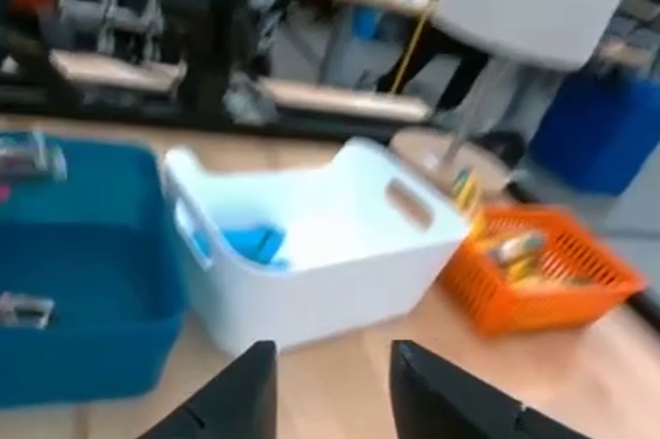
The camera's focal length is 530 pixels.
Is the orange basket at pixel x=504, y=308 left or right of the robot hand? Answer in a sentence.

The orange basket is positioned to the gripper's right.

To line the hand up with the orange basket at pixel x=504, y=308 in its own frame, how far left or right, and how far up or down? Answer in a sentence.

To center the orange basket at pixel x=504, y=308 on the tool axis, the gripper moves 6.1 inches right and 4.3 inches down.

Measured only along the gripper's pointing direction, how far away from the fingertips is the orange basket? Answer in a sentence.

Ignoring sideways offset, the orange basket is ahead of the fingertips along the approach axis by 10.3 inches.

